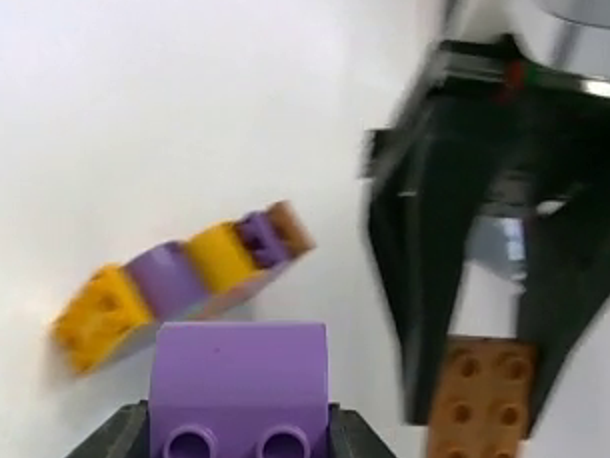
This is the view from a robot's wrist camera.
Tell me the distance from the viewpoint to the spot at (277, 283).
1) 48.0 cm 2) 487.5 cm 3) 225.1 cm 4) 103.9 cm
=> 1
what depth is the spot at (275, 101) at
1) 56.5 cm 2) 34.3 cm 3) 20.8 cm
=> 1
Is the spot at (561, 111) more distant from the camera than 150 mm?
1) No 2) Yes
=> 2
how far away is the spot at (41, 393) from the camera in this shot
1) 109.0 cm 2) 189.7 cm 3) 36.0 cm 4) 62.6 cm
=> 3
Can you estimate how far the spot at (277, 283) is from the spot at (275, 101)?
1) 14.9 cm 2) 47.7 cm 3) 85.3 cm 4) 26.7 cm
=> 1
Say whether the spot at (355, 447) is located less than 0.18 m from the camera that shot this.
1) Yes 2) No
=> 1
